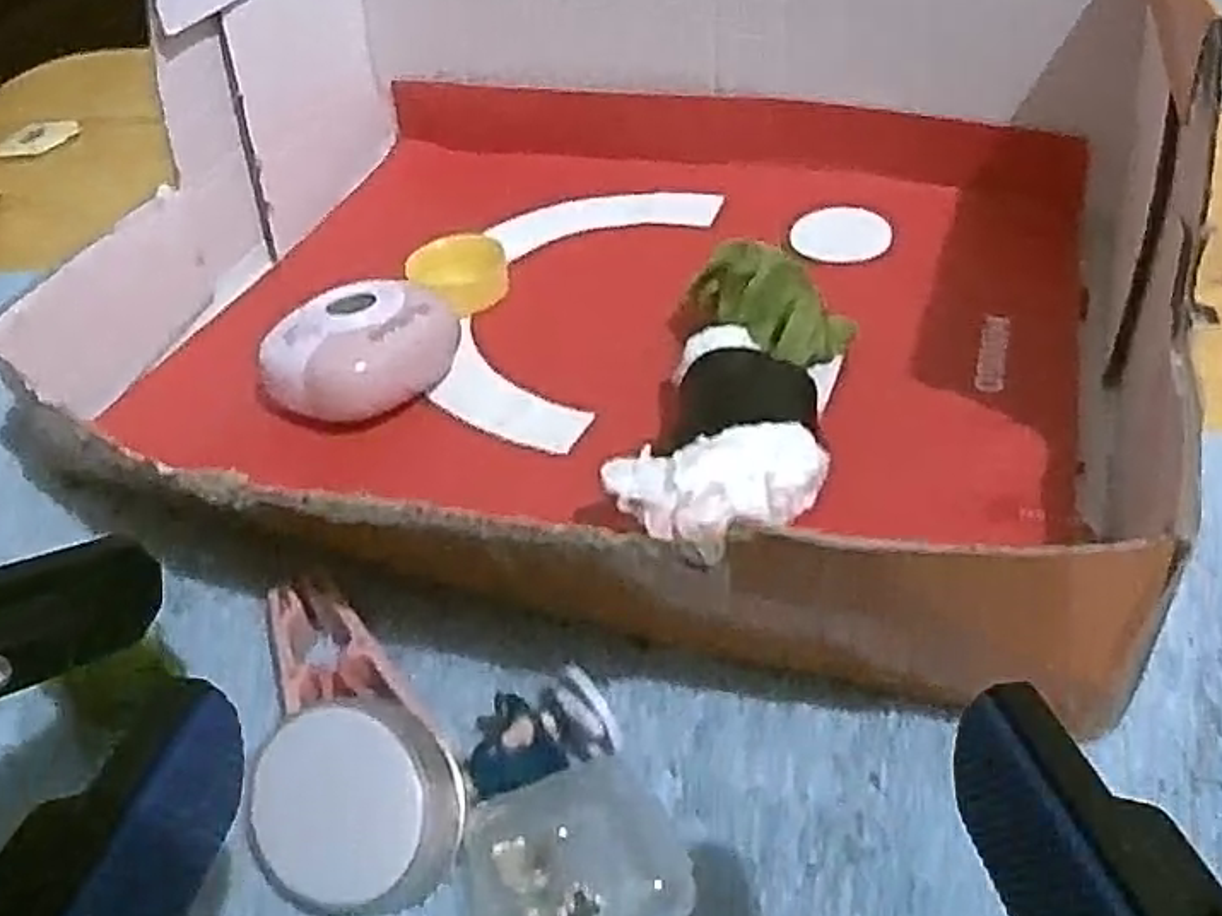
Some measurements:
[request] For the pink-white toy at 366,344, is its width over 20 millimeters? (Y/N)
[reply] Y.
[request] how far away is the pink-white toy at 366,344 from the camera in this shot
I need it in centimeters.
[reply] Roughly 25.8 centimeters from the viewpoint.
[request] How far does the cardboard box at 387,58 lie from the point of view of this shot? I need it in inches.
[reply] Roughly 15.2 inches.
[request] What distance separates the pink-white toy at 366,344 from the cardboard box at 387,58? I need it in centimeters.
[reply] Just about 17.6 centimeters.
